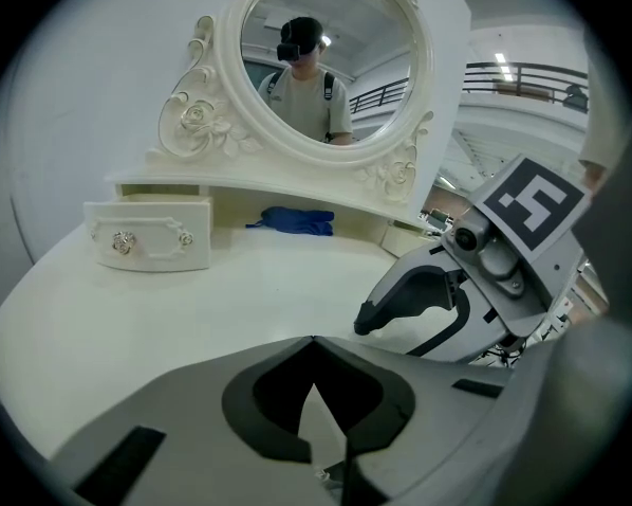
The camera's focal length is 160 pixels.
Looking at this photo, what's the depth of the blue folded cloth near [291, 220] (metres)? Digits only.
0.320
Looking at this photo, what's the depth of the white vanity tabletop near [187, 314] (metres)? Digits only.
0.112
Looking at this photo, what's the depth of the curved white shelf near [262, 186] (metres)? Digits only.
0.224
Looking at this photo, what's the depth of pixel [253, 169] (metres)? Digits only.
0.301
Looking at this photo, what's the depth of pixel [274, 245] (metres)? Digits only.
0.257
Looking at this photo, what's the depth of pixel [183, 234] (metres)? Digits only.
0.135
